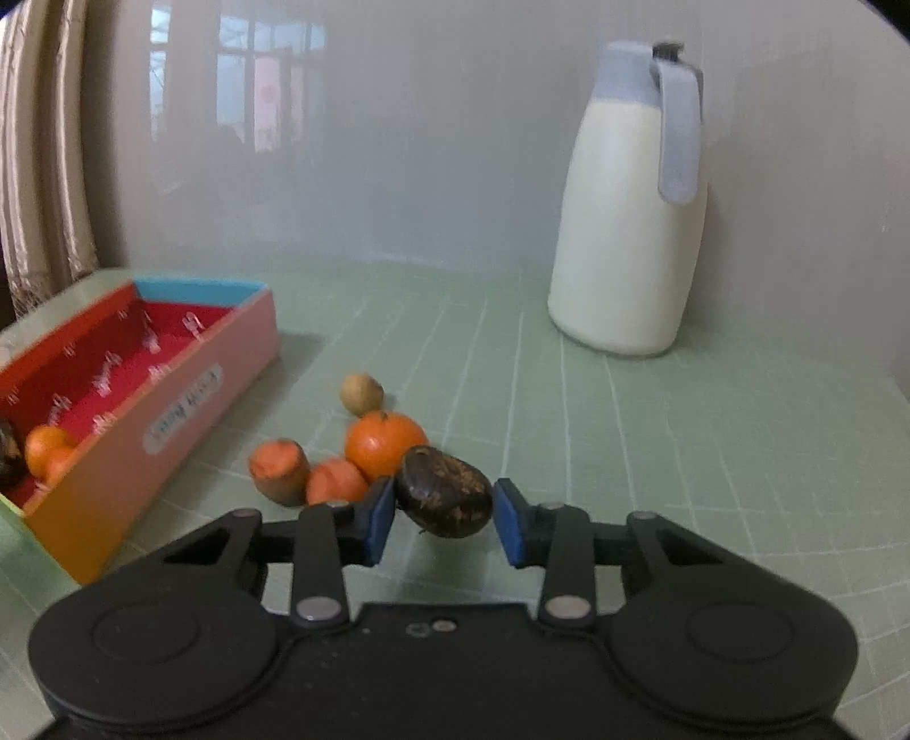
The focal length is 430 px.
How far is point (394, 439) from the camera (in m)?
0.20
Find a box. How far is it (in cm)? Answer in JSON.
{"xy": [188, 393], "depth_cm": 21.6}
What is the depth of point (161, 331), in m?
0.34
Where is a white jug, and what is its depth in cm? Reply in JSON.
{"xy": [626, 228], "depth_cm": 29.3}
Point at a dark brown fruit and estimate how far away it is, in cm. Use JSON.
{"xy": [445, 491], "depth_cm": 13.1}
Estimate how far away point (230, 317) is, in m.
0.25
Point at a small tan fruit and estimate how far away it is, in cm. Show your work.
Pixel: (360, 393)
Edge pixels: (340, 401), (382, 386)
Apparent size = sqrt((382 - 340)**2 + (401 - 386)**2) = 45 px
Physical size ~ 2.7 cm
Depth = focal length * physical size / apparent size = 430 * 2.7 / 45 = 25.8 cm
